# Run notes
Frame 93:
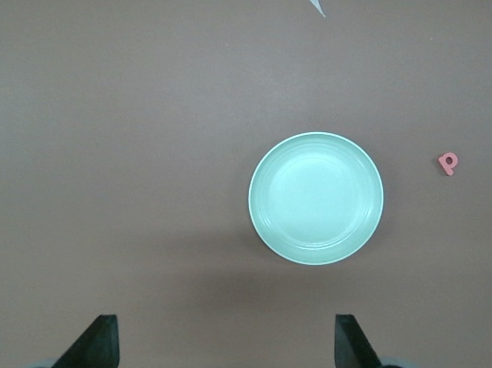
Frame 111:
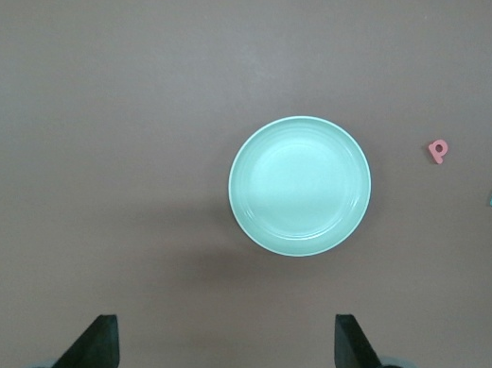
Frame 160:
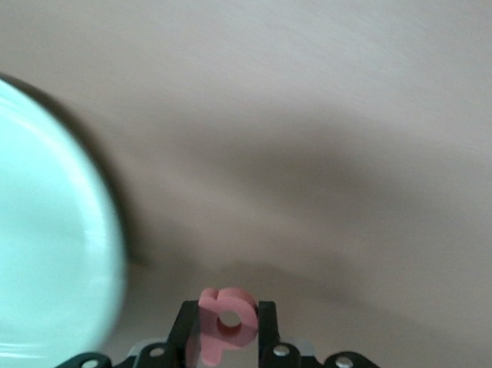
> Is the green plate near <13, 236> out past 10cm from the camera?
yep
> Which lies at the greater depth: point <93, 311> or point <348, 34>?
point <93, 311>
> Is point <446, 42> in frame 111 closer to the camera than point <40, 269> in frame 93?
yep
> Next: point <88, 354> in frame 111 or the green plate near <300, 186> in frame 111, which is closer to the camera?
point <88, 354> in frame 111
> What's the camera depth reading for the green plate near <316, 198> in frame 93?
55.4cm
